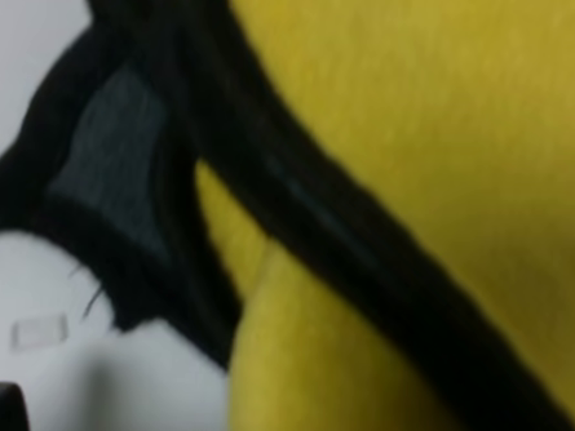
The estimated depth of pixel (70, 396) from the camera is 5.4 inches.
The Euclidean distance from pixel (31, 5) to pixel (114, 63) measures 0.7 inches.
Seen from the camera, pixel (31, 5) lies at a depth of 5.7 inches.
